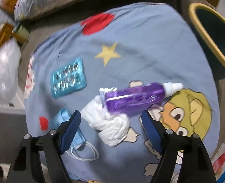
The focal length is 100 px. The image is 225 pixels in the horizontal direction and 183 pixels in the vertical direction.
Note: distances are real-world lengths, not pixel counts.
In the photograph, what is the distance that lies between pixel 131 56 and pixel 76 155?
0.764 ft

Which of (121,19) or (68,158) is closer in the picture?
(68,158)

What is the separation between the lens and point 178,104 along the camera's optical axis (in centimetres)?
14.1

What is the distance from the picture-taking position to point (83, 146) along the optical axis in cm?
17.0

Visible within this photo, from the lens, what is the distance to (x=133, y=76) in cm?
17.1

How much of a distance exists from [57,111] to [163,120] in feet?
0.715

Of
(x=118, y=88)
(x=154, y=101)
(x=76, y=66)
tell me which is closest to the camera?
(x=154, y=101)

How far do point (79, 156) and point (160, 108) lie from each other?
0.184 meters

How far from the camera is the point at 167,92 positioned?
0.435 ft

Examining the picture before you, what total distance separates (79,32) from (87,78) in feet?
0.423

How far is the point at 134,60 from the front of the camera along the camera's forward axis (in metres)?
0.173

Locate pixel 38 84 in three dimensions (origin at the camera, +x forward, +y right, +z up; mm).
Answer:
(226, -213, 16)

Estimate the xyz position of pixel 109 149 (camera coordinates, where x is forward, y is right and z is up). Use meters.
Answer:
(0.158, -0.005, -0.104)

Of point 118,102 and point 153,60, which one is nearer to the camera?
point 118,102

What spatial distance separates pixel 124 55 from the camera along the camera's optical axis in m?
0.179

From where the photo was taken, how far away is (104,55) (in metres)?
0.191

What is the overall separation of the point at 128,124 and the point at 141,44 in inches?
5.86

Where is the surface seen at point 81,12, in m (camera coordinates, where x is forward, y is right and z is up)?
(0.575, -0.250, 0.631)

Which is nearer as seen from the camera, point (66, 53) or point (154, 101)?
point (154, 101)

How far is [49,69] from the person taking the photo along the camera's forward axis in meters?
0.226

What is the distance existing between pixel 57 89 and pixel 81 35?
146 millimetres

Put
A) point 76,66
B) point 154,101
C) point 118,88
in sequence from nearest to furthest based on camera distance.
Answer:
point 154,101 < point 118,88 < point 76,66

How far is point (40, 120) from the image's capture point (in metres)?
0.203
